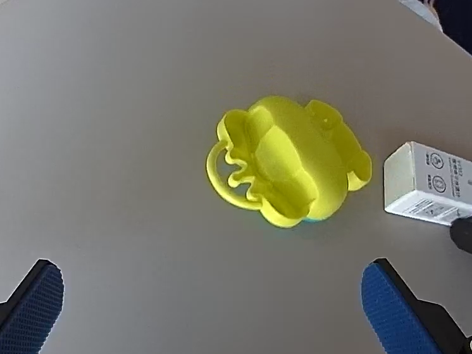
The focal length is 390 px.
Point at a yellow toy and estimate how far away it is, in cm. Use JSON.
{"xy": [298, 160], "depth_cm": 14.2}
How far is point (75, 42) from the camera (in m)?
0.189
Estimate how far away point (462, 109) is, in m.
0.224
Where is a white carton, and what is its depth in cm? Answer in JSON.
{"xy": [435, 185], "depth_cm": 15.8}
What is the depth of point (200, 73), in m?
0.194
